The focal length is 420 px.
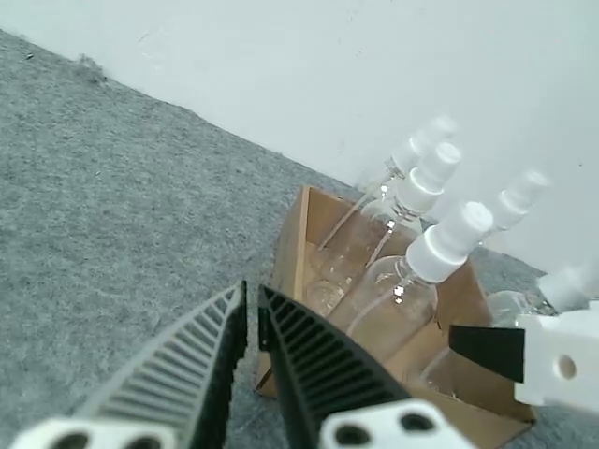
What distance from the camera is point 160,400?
0.271 feet

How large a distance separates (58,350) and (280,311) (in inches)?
7.25

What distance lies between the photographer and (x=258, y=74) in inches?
20.55

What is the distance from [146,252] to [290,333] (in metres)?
0.247

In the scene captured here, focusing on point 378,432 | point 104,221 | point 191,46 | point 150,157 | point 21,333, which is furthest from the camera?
point 191,46

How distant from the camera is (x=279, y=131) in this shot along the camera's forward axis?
0.563 m

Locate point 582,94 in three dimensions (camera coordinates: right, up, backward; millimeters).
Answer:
(322, 152, -481)

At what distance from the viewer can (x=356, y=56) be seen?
1.619 ft

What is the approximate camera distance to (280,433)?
0.798 ft

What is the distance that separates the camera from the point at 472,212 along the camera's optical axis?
0.634 ft

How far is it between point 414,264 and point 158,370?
159 millimetres

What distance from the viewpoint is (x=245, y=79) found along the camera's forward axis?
528 millimetres

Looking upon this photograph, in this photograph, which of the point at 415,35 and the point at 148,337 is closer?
the point at 148,337

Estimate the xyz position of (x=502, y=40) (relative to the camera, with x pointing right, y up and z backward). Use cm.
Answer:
(22.0, 20.5, -46.2)

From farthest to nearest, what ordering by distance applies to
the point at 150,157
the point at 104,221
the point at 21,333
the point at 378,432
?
1. the point at 150,157
2. the point at 104,221
3. the point at 21,333
4. the point at 378,432

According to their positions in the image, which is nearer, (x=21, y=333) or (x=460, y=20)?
(x=21, y=333)

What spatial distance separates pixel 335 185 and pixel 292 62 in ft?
0.539

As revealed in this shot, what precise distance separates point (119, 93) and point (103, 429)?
50.0 centimetres

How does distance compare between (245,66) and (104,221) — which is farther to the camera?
(245,66)

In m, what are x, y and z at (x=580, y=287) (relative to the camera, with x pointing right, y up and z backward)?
(0.158, -0.033, -0.238)

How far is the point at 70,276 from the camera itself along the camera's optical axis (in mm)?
283

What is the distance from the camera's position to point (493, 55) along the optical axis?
0.472 m

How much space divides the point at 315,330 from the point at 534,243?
60.1 cm
